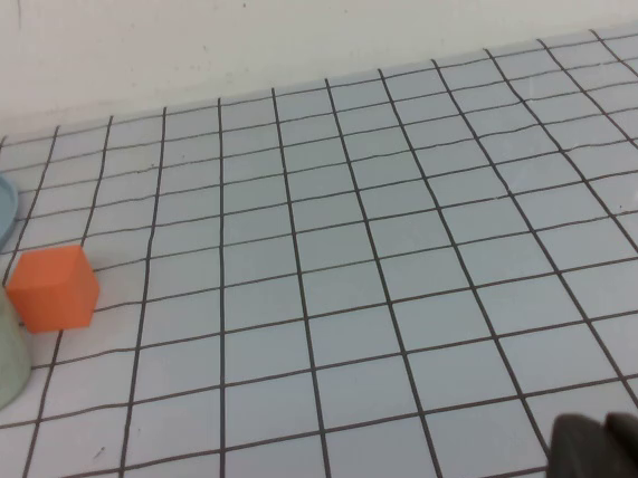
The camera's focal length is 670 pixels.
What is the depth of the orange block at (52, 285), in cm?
39.4
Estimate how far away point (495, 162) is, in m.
0.482
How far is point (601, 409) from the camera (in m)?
0.317
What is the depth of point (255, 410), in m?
0.336
